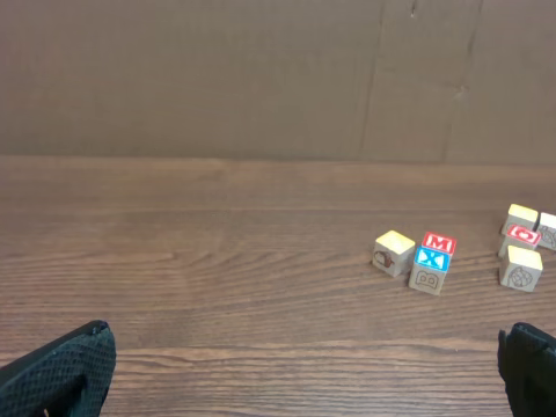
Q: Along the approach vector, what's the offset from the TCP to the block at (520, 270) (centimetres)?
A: 22.9
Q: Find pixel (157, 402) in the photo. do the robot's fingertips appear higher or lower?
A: higher
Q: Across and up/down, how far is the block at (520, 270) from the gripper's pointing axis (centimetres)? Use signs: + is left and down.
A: (-20.9, 14.0)
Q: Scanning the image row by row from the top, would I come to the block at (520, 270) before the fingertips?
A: yes
